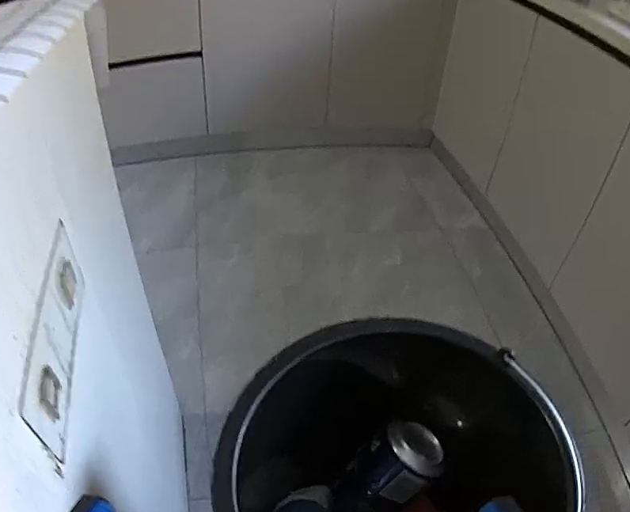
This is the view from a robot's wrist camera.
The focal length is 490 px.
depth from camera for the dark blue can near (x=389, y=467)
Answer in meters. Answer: 0.35 m
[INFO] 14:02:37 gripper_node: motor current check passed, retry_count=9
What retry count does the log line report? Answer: The log line reports a retry count of 9.
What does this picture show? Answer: A dark bucket holding a can and a few other items stands on a grey tiled floor, with pale cabinets along the walls and a white panel on the left.
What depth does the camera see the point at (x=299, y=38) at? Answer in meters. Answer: 1.55 m
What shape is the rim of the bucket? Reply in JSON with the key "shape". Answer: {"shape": "round"}
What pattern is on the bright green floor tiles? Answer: The floor tiles are grey rather than bright green, with a faint mottled pattern.
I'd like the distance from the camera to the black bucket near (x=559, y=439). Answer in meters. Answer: 0.28 m
